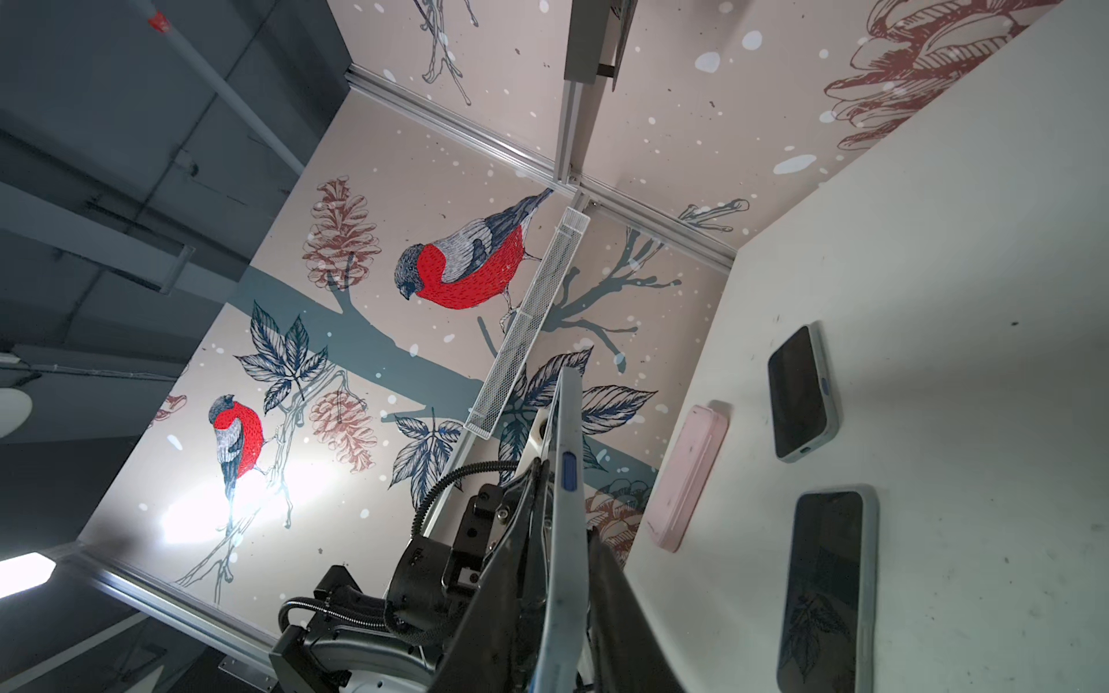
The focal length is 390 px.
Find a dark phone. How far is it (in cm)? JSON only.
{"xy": [818, 665], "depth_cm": 28.2}
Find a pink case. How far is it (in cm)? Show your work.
Pixel: (676, 494)
Edges: (665, 469), (704, 486)
Span in the image = √((704 − 665)² + (486 − 469)²) = 43 px
Physical span ≈ 6.6 cm
Distance = focal length × physical span ÷ span in the image = 390 × 6.6 ÷ 43 = 59.9 cm
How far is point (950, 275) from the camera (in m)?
0.321
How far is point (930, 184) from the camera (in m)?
0.382
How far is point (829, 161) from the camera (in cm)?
57.4
